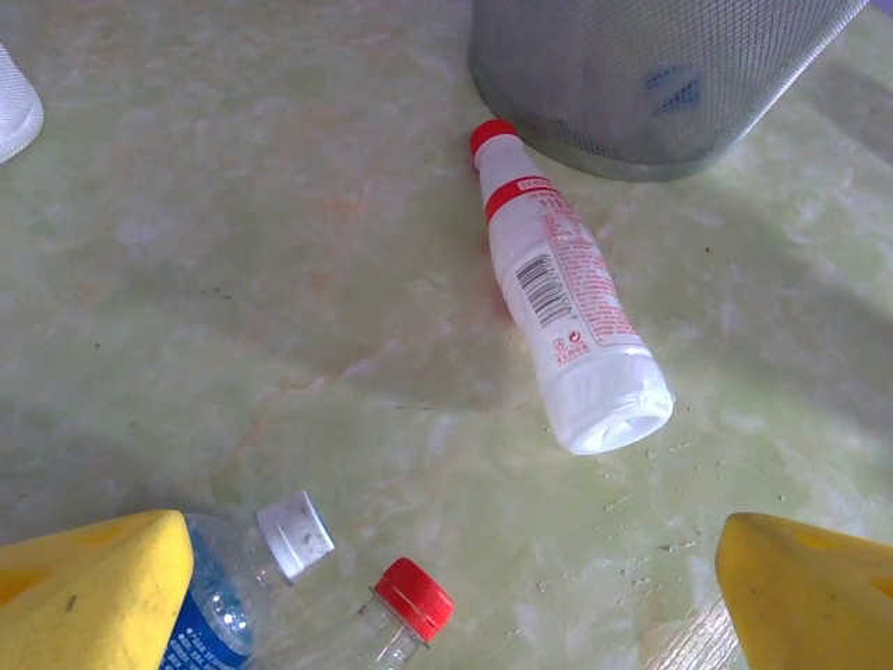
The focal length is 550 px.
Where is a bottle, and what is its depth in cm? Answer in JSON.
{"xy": [600, 377], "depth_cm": 23.4}
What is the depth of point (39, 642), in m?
0.062
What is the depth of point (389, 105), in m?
0.368
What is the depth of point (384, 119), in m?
0.362
